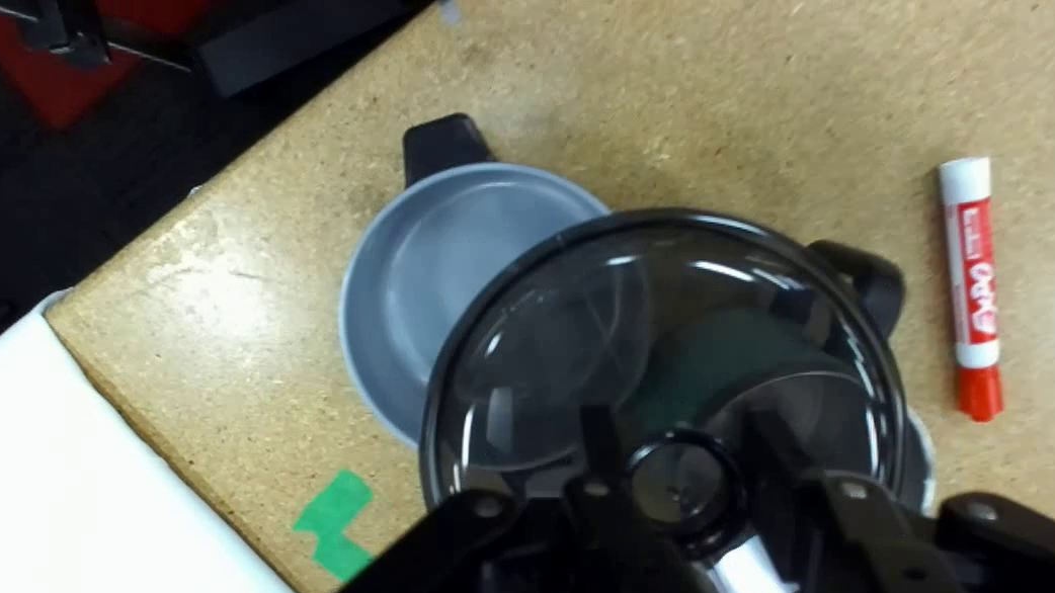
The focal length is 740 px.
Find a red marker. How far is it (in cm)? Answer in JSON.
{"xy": [967, 173], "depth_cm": 31.9}
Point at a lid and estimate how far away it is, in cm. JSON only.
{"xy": [669, 325], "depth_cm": 18.1}
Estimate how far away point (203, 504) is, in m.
0.39
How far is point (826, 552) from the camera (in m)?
0.12
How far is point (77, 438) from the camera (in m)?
0.38
